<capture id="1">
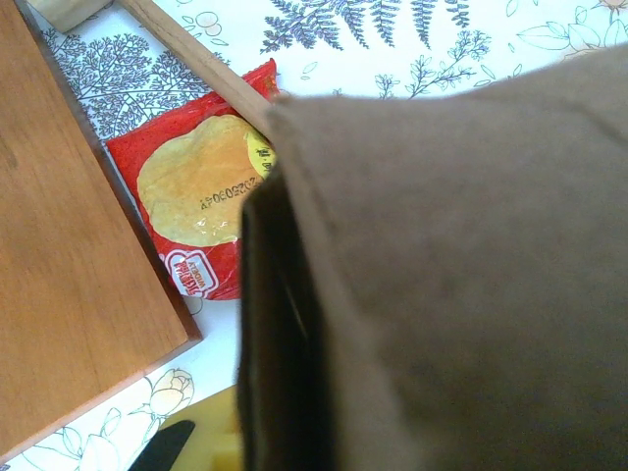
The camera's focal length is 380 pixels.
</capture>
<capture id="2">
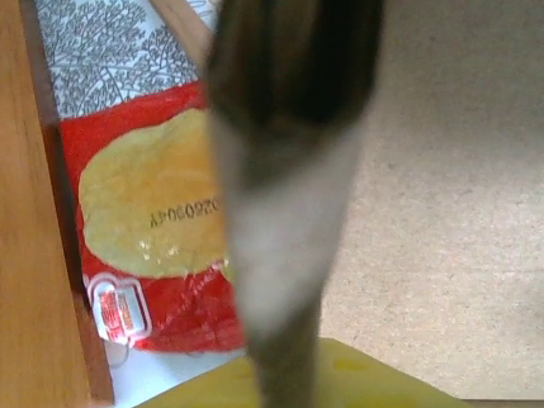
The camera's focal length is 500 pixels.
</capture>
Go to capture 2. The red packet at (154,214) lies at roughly 143 mm from the camera.
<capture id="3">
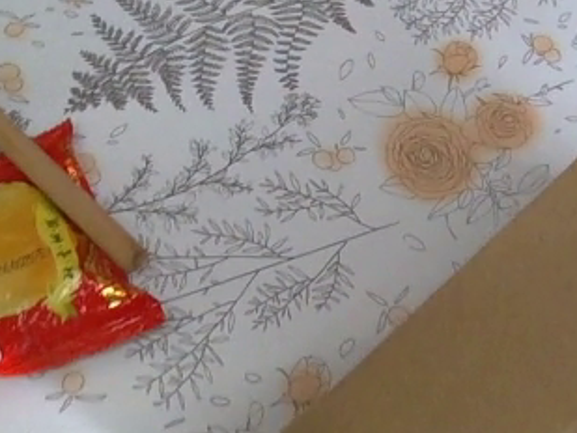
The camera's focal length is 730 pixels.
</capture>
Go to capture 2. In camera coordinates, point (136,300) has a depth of 135 mm.
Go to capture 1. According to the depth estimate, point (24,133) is 158 mm from the camera.
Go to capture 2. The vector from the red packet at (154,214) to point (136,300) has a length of 25 mm.
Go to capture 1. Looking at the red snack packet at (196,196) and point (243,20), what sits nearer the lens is the red snack packet at (196,196).
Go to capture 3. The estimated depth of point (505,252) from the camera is 159 mm.
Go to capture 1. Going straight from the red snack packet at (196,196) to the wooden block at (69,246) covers 54 mm.
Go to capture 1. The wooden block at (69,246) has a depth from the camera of 147 mm.
